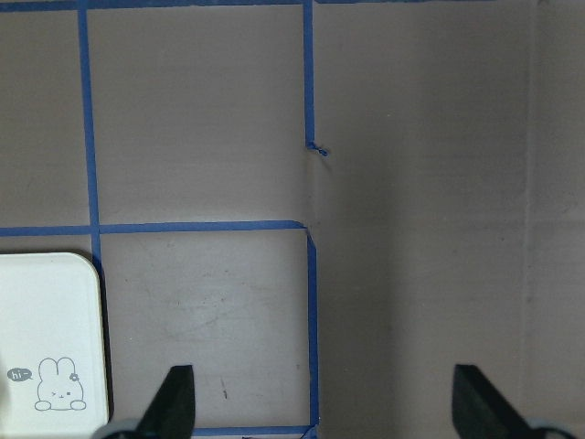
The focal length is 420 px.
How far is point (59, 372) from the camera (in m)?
0.483
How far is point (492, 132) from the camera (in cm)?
46.3
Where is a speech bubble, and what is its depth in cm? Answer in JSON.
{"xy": [16, 374], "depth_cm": 48.3}
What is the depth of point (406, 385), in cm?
48.7
